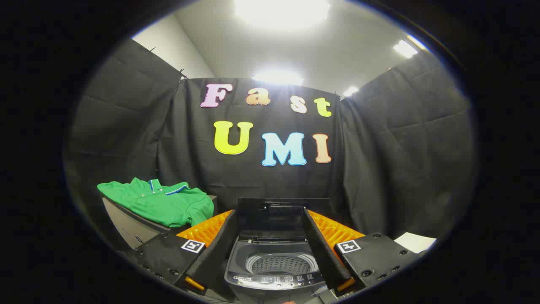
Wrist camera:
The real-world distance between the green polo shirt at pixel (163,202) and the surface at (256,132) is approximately 96.2 centimetres.
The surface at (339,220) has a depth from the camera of 103.0 centimetres.
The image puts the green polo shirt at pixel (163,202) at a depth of 27.6 centimetres.
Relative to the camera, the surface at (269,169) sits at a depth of 108.7 centimetres.
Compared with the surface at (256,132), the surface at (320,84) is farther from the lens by 148.7 centimetres.
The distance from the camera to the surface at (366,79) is 200.9 centimetres.
